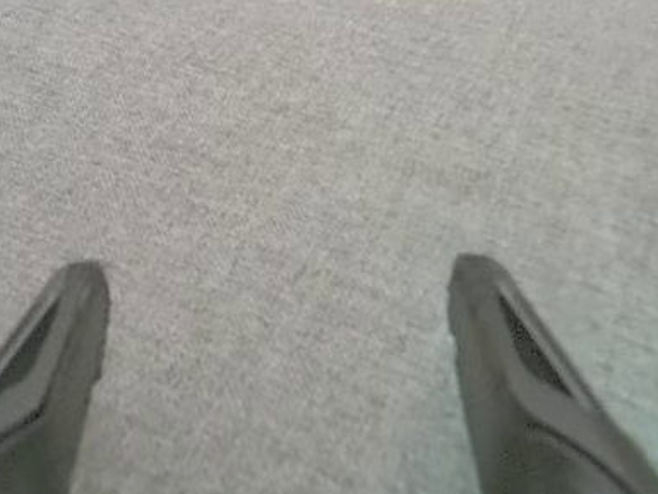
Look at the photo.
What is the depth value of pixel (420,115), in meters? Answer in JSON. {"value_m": 0.160}
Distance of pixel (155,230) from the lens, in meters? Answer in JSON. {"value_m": 0.130}
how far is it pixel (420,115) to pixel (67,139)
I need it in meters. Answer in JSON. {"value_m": 0.065}
